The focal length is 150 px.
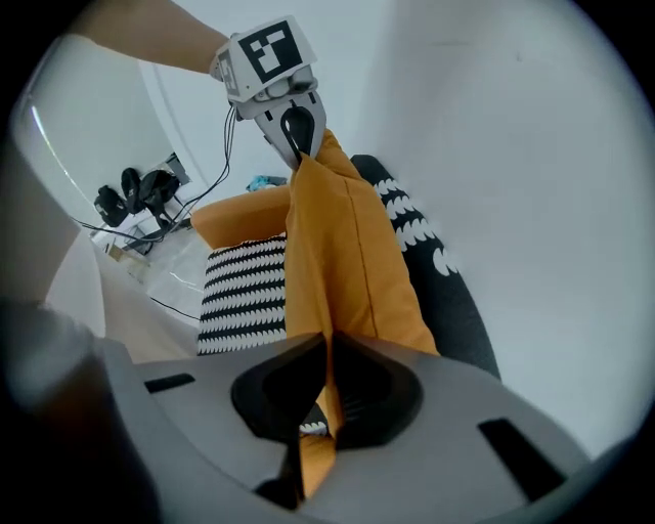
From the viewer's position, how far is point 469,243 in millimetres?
181

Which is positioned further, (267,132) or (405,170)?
(405,170)

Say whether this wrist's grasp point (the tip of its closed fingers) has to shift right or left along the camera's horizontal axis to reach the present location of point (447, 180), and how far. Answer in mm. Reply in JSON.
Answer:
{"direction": "right", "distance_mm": 189}

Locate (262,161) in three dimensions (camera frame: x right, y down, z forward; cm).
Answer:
(-47.9, -66.7, 91.2)

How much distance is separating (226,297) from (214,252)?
248 mm

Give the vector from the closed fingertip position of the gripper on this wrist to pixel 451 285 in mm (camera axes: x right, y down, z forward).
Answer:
(184, -13, 88)

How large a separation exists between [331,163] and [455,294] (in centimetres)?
26.8

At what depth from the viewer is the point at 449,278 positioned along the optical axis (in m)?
0.20

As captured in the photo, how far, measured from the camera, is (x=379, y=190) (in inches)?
12.74

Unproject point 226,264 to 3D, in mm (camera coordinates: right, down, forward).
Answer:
(-410, 25, 535)

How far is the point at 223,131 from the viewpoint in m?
0.68

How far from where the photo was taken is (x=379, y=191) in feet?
1.06

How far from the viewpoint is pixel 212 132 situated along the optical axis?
2.181 ft

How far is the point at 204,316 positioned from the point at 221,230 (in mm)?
324

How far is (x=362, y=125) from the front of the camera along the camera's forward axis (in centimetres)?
40.8

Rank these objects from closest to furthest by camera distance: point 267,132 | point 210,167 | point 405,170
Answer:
point 267,132, point 405,170, point 210,167

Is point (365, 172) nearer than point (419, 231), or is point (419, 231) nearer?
point (419, 231)

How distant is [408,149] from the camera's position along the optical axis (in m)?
0.26

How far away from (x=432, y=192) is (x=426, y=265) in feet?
0.43

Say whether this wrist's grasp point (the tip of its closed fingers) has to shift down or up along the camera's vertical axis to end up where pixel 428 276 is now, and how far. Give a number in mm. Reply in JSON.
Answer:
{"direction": "up", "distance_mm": 24}

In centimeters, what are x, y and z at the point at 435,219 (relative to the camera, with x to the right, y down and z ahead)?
(18.4, -6.9, 24.2)

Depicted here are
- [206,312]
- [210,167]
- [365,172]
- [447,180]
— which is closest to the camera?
[447,180]

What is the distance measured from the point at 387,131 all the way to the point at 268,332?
2.041 ft

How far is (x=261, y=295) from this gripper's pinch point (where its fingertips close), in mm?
429

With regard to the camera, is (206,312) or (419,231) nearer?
(419,231)

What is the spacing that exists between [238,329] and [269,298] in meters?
0.14

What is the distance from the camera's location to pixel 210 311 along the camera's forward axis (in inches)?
17.28
